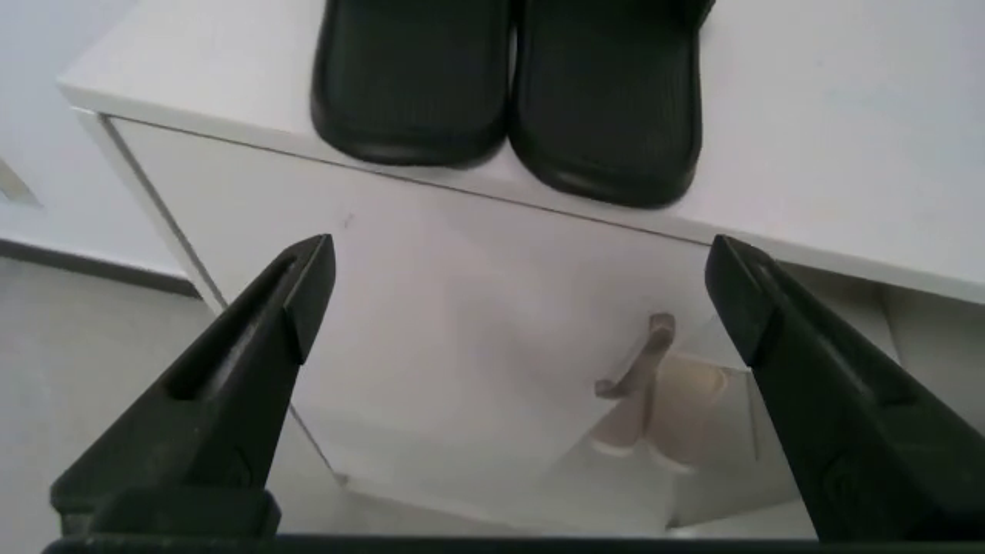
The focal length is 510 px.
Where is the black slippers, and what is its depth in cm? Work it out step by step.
Location: (508, 79)
Endpoints: (311, 103), (699, 103)
Apparent size = 699 − 311 = 388 px
Physical size ≈ 14.5 cm
Depth = focal length × physical size ÷ apparent size = 510 × 14.5 ÷ 388 = 19.1 cm
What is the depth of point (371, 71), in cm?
18.3
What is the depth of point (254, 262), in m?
0.270
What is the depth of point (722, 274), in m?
0.121
